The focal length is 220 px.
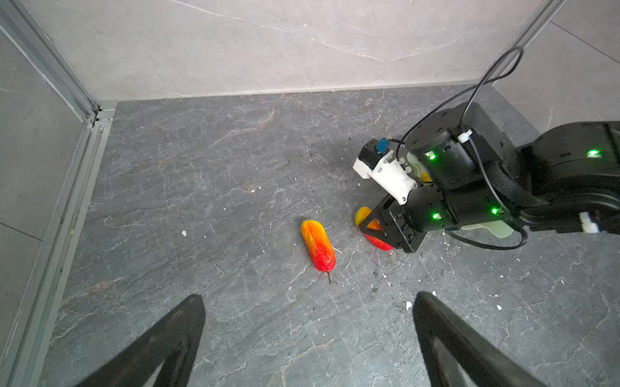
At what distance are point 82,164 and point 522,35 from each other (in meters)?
1.18

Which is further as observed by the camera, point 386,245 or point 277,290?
point 386,245

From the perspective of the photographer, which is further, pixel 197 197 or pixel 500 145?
pixel 197 197

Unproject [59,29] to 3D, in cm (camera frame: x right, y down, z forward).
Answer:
(-45.1, -26.4, 38.9)

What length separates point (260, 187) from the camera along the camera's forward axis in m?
0.42

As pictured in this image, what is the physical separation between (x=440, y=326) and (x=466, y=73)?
89.9 cm

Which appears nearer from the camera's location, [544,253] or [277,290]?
[277,290]

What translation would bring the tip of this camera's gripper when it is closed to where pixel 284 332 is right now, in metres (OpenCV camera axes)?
(-0.036, 0.142, 0.211)

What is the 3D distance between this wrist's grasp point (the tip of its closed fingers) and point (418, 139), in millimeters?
204

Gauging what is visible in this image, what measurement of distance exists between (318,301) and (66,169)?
1.742 ft

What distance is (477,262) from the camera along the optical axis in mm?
395

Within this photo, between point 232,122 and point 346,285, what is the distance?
1.326 ft

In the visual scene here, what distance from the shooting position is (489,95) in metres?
0.71

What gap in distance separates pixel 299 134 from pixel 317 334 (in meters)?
0.37

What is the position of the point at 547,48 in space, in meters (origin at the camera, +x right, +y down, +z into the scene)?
(0.679, -0.368, 0.617)

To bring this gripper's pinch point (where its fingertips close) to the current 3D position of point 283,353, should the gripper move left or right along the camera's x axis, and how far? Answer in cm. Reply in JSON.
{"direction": "left", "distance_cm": 3.4}

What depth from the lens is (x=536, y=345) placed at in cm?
33.7

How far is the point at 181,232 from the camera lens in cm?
35.9

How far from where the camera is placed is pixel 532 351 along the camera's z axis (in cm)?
33.2

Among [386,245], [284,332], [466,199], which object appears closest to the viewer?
[466,199]

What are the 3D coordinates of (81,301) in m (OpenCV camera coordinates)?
(-0.313, 0.148, 0.297)

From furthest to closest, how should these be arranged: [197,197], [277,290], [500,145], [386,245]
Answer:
[197,197]
[386,245]
[277,290]
[500,145]

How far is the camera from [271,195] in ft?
1.36

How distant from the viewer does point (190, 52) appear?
468 millimetres

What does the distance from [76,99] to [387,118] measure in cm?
71.2

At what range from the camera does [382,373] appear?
29.4cm

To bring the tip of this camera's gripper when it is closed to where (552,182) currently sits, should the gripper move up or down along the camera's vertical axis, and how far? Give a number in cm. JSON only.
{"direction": "up", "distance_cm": 5.3}
